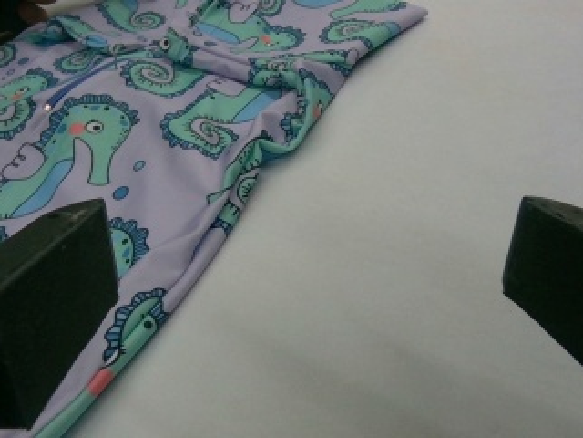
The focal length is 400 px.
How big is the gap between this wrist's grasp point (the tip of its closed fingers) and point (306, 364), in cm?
4.1

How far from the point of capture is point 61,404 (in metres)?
0.114

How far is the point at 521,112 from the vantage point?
0.203m

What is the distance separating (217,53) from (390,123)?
4.61 inches

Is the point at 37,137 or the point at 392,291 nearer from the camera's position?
the point at 392,291

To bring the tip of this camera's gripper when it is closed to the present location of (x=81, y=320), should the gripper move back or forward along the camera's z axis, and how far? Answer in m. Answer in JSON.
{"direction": "back", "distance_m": 0.038}

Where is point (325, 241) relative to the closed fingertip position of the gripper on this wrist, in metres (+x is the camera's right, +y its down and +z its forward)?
(0.007, 0.003, 0.045)

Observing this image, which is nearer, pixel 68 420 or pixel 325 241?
pixel 68 420

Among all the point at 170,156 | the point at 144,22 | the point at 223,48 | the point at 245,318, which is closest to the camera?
the point at 245,318

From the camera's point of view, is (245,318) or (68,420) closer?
(68,420)

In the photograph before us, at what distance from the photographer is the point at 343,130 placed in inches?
8.13

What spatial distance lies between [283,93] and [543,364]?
0.180 meters

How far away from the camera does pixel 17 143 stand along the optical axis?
20.7cm

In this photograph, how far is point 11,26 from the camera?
0.318 m

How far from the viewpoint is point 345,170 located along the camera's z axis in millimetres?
185

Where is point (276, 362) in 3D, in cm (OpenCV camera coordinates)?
(-0.5, 4.6, 12.6)

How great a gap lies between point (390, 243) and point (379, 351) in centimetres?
4.5

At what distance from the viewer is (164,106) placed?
216mm

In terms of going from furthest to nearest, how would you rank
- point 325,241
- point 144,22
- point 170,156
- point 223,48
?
point 144,22 → point 223,48 → point 170,156 → point 325,241

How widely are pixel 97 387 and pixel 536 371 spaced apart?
0.428 ft

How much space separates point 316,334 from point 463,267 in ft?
0.193

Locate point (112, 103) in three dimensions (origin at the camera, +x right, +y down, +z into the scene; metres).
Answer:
(-0.100, -0.065, 0.218)

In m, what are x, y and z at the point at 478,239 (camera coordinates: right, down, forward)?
(0.071, 0.008, 0.151)

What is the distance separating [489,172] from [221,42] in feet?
0.646

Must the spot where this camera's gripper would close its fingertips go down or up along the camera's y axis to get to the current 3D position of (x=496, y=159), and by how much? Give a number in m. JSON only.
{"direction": "up", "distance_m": 0.033}

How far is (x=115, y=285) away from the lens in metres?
0.088

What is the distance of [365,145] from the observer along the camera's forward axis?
0.647ft
